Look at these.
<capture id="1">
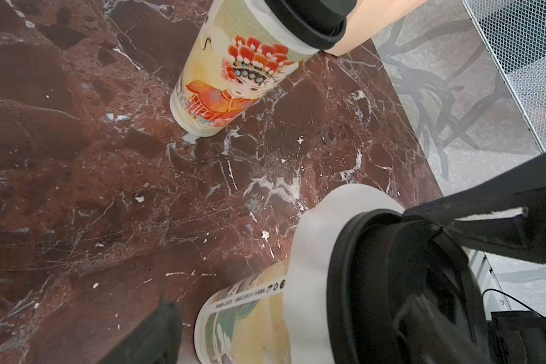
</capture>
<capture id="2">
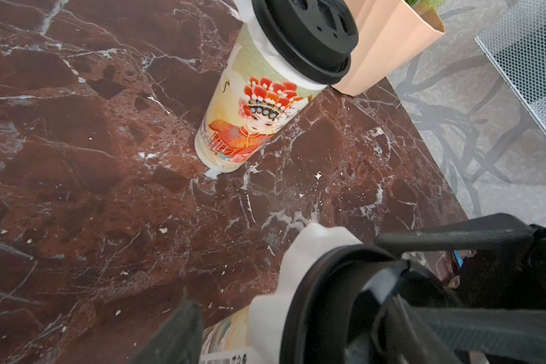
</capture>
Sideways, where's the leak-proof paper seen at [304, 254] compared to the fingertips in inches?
0.2 in to the right
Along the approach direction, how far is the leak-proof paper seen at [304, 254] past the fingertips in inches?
1.2 in
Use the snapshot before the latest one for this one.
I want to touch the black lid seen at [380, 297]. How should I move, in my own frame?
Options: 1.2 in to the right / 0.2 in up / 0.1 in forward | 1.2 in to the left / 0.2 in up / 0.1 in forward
1.2 in to the right / 0.2 in up / 0.1 in forward
